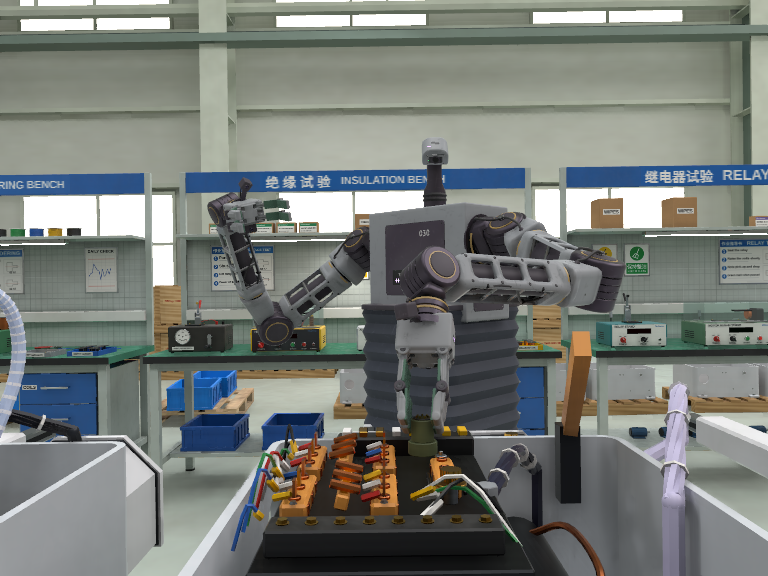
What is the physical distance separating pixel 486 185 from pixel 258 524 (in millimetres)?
3869

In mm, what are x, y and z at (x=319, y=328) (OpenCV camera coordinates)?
(-383, 241, 3877)

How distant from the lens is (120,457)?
3.159 feet

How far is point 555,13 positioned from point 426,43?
283.9 cm

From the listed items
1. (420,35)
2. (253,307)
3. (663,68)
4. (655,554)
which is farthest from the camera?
(663,68)

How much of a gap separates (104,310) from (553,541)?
4.112 metres

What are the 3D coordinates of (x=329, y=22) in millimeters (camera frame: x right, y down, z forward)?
(-1075, -5235, 12860)

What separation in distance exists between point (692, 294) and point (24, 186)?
4631mm

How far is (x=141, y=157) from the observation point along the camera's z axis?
12.931 m

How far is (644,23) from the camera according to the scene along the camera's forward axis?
12721mm

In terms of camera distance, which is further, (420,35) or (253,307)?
(420,35)

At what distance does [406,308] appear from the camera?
89.2 centimetres

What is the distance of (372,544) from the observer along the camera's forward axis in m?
0.590

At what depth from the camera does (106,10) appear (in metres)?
12.398

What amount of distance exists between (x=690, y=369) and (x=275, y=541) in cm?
652.6

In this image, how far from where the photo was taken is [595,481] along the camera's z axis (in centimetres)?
99.8

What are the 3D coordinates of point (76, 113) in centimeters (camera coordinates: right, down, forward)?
(-606.9, -344.4, 1287.1)

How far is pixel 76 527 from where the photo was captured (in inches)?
32.44

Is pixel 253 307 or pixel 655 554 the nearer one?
pixel 655 554

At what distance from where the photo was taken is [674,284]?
4.471m

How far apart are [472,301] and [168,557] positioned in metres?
2.559

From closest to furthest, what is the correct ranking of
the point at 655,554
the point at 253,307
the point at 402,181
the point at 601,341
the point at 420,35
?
the point at 655,554 → the point at 253,307 → the point at 601,341 → the point at 402,181 → the point at 420,35
